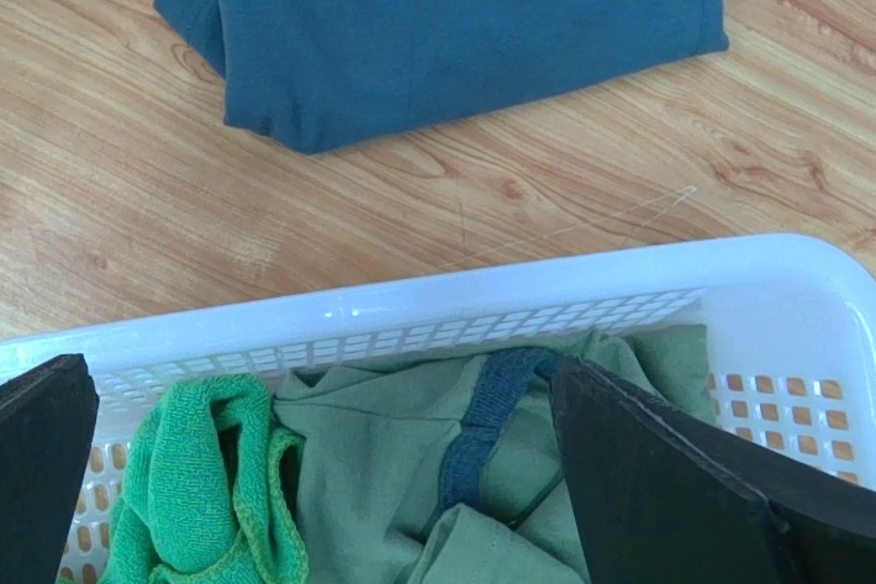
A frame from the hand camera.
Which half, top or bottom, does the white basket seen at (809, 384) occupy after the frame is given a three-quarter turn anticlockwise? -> bottom
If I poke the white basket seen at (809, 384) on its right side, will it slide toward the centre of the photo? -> yes
